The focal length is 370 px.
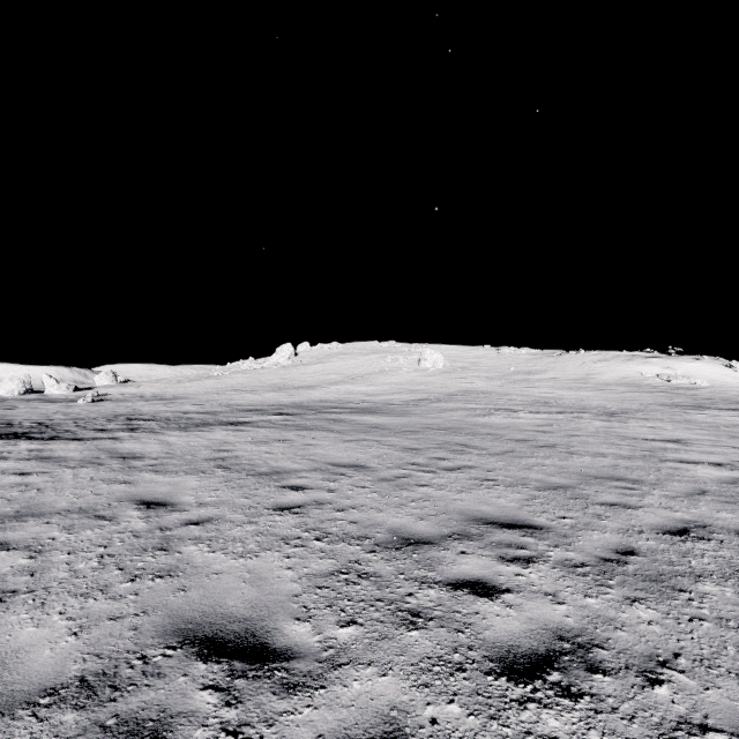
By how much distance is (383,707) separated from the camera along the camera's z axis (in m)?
2.44

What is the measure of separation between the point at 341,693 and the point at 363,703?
0.17 m

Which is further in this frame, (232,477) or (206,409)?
(206,409)

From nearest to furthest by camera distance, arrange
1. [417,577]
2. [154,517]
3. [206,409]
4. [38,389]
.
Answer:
[417,577] → [154,517] → [206,409] → [38,389]

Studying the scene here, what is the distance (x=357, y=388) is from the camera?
111 feet

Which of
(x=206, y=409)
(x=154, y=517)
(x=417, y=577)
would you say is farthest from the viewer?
(x=206, y=409)

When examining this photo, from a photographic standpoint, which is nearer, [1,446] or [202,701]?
[202,701]

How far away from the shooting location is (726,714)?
7.97 ft

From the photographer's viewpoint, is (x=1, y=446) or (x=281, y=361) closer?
(x=1, y=446)

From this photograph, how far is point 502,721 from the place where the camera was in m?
2.35

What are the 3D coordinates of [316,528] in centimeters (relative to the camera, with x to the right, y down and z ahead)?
(-75, 226, 526)

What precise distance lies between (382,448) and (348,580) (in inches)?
268

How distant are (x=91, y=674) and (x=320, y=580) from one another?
195cm

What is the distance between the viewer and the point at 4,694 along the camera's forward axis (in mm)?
2488

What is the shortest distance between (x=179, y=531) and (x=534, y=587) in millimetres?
4493

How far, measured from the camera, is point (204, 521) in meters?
5.44

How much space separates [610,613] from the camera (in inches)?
136

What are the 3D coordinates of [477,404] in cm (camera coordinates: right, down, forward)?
(648, 211, 2219)

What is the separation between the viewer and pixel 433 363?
43156 millimetres

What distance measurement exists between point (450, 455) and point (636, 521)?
185 inches

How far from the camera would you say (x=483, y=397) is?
2539cm

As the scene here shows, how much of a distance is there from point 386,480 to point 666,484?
585cm

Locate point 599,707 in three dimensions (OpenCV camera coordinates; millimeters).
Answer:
(1537, 2253, 2465)
